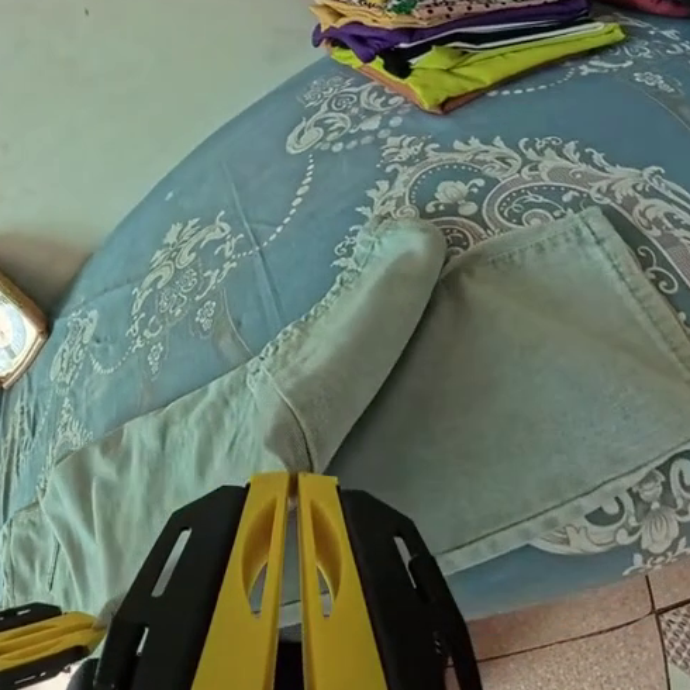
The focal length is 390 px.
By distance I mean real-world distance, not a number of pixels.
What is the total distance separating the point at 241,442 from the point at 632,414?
0.344 metres

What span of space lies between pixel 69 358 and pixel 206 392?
62.4 centimetres

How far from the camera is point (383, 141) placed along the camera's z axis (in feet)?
1.806

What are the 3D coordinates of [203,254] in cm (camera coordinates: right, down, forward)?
(-23.0, -16.3, 65.7)

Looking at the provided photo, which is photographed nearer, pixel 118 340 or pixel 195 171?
pixel 118 340

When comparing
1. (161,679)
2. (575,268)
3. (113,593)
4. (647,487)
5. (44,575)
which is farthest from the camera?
(44,575)

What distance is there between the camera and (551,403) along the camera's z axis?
0.837 ft

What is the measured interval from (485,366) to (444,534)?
0.421ft

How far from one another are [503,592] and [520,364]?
16.6 centimetres

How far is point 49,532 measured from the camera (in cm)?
52.7

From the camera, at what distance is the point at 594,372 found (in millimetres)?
247

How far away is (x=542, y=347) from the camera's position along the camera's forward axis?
281 mm

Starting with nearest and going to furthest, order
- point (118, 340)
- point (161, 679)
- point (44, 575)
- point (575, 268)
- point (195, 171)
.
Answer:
point (161, 679) < point (575, 268) < point (44, 575) < point (118, 340) < point (195, 171)

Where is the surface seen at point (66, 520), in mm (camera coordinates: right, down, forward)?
(-446, 248, 486)

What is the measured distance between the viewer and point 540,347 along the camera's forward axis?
0.925 ft

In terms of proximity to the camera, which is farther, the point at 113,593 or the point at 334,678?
the point at 113,593

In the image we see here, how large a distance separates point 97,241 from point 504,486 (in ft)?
3.958

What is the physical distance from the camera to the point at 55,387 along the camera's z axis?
0.822m

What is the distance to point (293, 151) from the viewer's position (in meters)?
0.665

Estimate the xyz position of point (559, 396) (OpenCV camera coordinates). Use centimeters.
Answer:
(14.7, 2.5, 25.4)

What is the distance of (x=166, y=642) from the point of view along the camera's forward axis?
2.03 inches

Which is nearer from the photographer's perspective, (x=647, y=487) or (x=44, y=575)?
(x=647, y=487)

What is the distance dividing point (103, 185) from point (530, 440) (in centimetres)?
113.0
